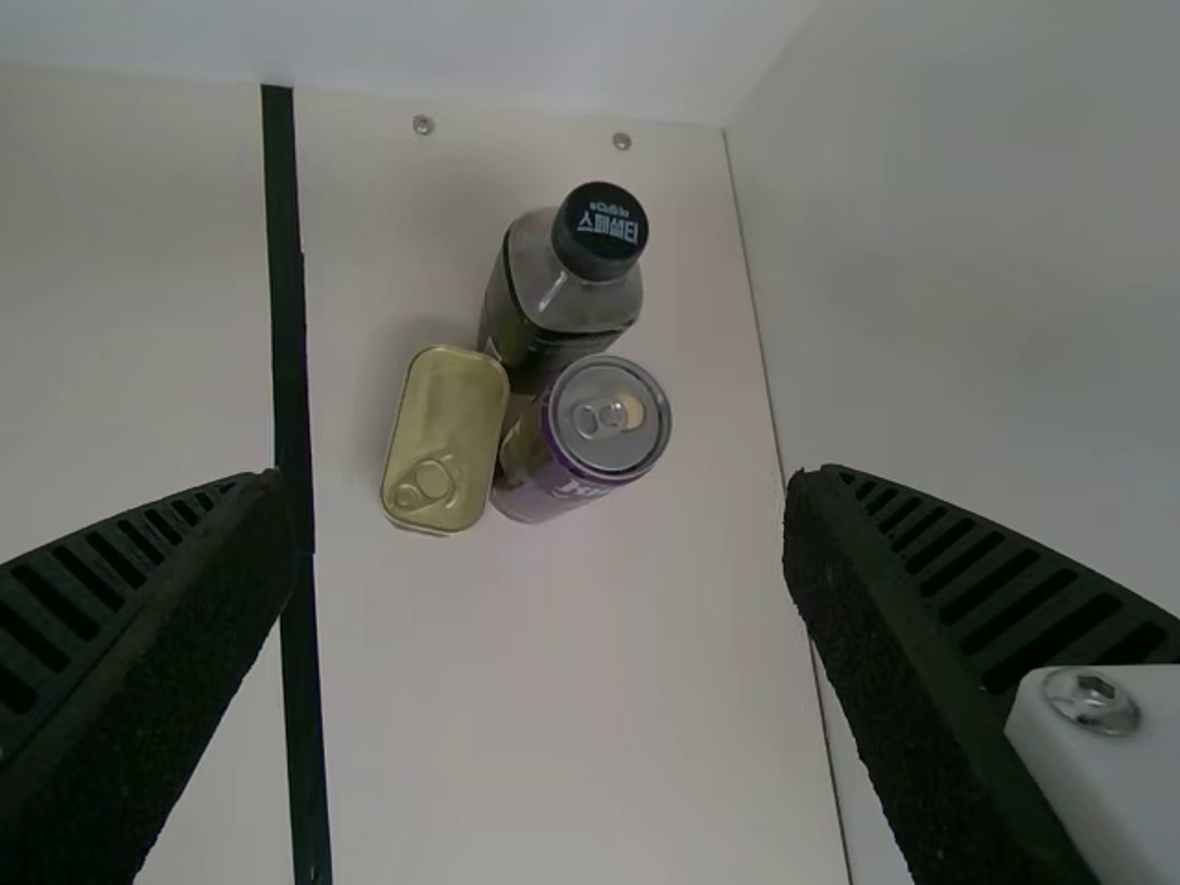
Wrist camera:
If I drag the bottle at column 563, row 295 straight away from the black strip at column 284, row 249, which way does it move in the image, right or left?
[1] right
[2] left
1

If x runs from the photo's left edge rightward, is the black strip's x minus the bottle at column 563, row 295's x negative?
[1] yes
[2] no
1

